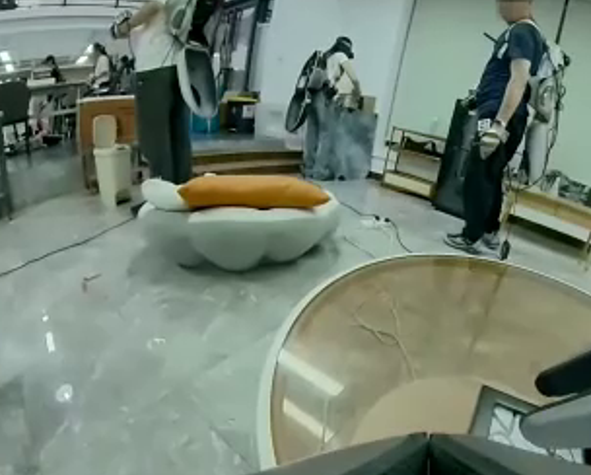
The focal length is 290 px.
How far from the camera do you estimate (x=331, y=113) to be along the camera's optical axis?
11.085 ft

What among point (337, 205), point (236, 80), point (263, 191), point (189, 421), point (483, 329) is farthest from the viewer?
point (236, 80)

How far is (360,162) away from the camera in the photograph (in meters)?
3.828

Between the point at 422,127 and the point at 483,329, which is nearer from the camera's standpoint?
the point at 483,329

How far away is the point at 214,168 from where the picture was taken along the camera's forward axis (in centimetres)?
339.4

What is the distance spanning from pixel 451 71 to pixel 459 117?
3.849ft

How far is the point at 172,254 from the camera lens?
1.369 m

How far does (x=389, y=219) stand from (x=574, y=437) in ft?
7.134

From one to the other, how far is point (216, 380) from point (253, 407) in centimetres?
15.1

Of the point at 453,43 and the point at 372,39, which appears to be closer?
the point at 453,43

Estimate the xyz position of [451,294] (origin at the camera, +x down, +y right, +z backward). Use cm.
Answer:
(10.7, 29.4, -50.4)

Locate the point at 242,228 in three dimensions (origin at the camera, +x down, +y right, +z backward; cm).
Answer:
(-3.4, -19.9, -118.6)

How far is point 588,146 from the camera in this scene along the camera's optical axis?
2.095 m

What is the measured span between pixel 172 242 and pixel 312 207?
0.593 m

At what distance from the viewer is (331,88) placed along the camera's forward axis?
3.177m

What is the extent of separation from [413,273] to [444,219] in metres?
2.360

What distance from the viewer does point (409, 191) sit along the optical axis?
3.360 metres

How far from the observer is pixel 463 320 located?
1.639 feet

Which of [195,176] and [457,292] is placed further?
[195,176]

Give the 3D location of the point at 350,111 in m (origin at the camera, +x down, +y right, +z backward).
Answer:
(-1.503, 0.570, -3.497)

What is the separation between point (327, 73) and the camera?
3.105m

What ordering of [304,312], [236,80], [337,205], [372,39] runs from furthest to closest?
[236,80]
[372,39]
[337,205]
[304,312]

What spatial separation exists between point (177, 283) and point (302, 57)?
4414 millimetres
